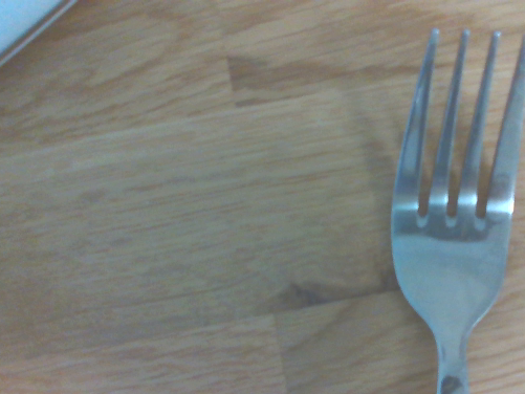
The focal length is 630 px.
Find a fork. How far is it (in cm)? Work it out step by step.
Location: (449, 259)
Opposite edges: (393, 258), (504, 270)
Span in the image = √((504 - 393)² + (270 - 258)²) = 112 px
Physical span ≈ 2.4 cm
Distance = focal length · physical span / span in the image = 630 · 2.4 / 112 = 13.5 cm
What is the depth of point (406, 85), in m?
0.152
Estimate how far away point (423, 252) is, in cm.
14.5
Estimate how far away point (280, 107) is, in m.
0.152
